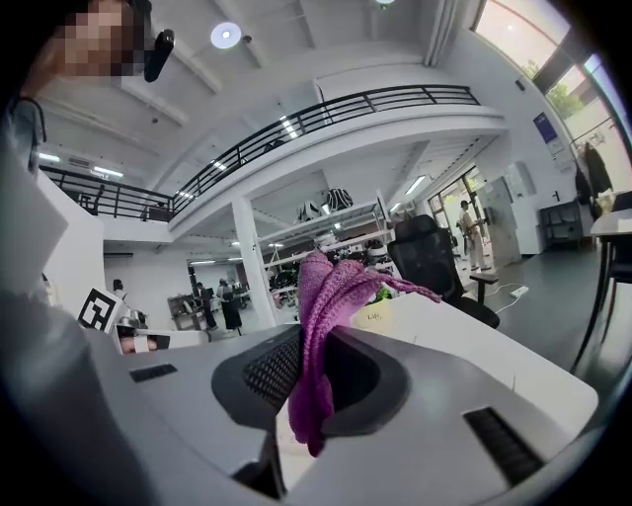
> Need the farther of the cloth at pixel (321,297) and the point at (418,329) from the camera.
point at (418,329)
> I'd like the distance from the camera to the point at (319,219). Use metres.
2.03
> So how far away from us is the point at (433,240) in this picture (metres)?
0.99
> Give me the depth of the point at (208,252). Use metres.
4.84
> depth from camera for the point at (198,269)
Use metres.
4.48
